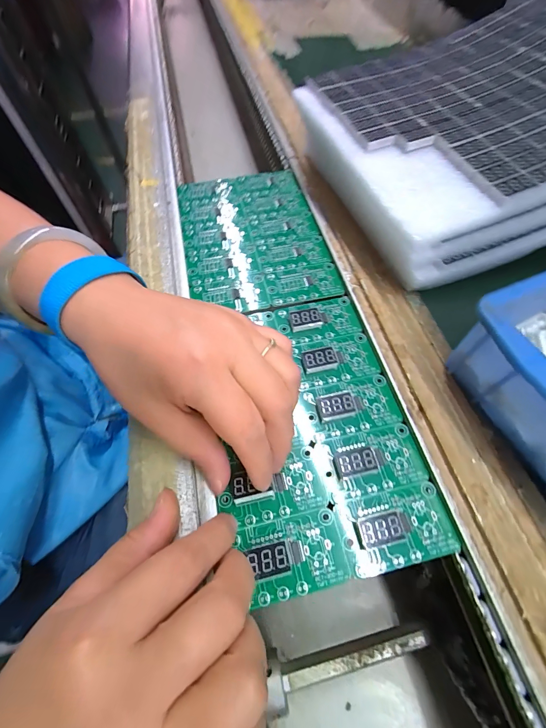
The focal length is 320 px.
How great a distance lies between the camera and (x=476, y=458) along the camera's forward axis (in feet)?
0.610

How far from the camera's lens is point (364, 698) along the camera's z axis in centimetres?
22.2

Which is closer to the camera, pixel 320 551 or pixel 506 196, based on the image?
pixel 320 551

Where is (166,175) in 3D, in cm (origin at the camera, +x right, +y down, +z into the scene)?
(-11.4, -20.2, 34.5)

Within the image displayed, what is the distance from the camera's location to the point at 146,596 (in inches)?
4.87

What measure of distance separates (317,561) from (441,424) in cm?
10.9

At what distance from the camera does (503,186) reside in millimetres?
206

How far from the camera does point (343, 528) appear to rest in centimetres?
17.8

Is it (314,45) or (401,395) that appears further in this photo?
(314,45)

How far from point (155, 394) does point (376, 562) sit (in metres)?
0.143

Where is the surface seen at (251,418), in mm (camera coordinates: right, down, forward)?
(-10, 25, 144)

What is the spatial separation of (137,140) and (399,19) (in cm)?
62.2

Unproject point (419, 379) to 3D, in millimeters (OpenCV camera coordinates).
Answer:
(97, 10, 213)

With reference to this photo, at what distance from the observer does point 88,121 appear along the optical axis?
119.7 centimetres

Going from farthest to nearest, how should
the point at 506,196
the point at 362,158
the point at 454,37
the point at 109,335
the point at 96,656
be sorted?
the point at 454,37, the point at 362,158, the point at 506,196, the point at 109,335, the point at 96,656

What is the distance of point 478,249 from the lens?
0.224 metres

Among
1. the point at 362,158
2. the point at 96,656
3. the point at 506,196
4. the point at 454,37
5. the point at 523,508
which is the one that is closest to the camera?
the point at 96,656

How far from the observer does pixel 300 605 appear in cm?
25.2

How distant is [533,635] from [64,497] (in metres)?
0.349

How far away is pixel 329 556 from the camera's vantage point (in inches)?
6.75

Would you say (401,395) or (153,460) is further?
(401,395)

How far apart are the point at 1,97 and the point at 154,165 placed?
2.036 feet

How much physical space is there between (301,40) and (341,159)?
1.613 feet
